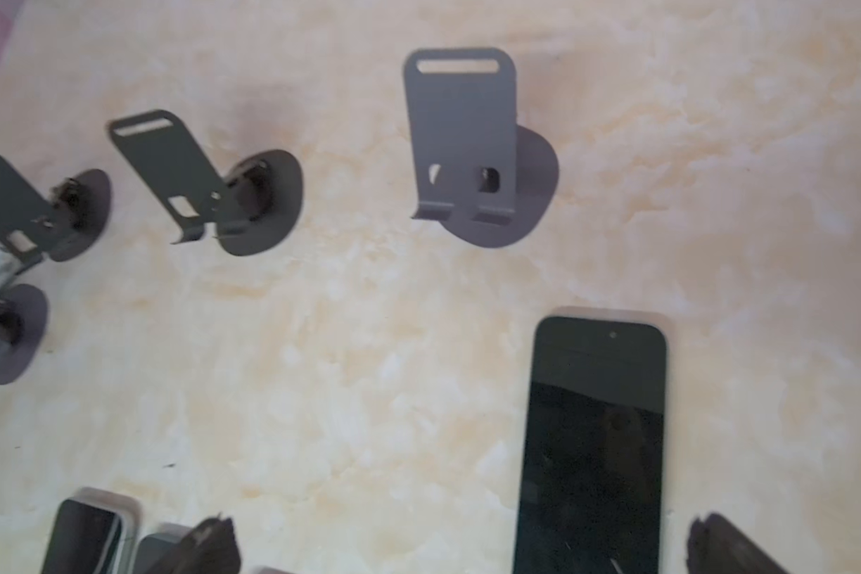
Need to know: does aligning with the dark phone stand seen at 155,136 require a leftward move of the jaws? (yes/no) yes
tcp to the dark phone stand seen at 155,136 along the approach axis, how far 22.8cm
